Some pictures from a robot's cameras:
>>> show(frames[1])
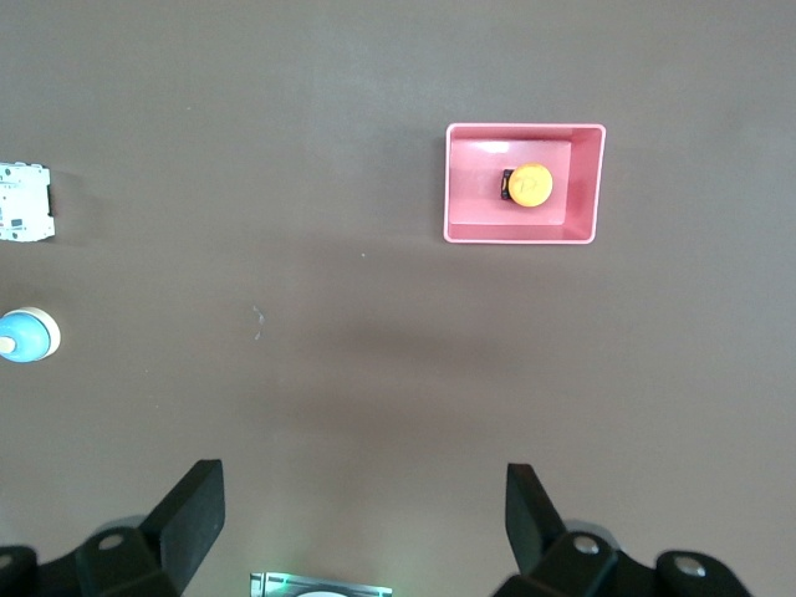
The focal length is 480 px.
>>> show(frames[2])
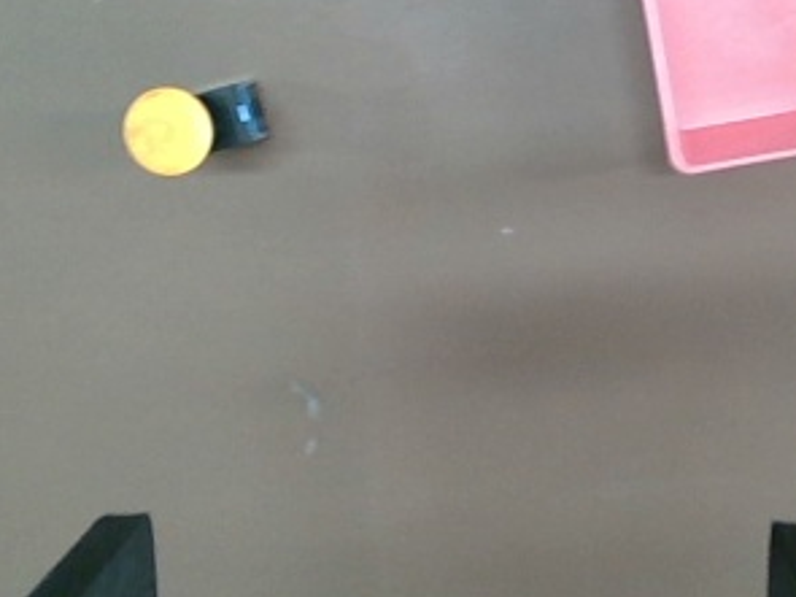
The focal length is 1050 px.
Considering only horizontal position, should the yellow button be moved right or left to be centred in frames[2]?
right

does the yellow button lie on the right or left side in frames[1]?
right

